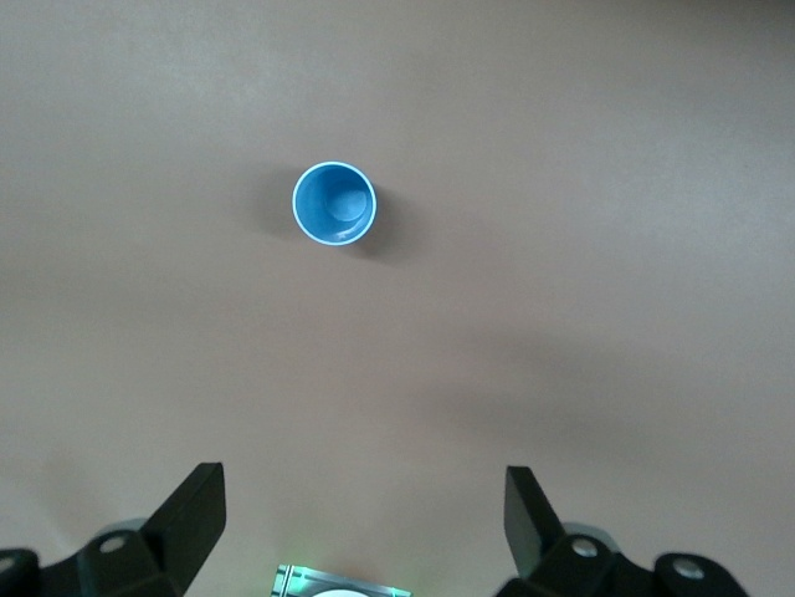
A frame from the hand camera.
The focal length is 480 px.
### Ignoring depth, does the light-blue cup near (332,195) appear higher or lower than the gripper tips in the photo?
Higher.

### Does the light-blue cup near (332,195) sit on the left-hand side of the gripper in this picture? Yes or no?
Yes.

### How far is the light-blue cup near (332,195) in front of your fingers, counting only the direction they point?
16.0 in.

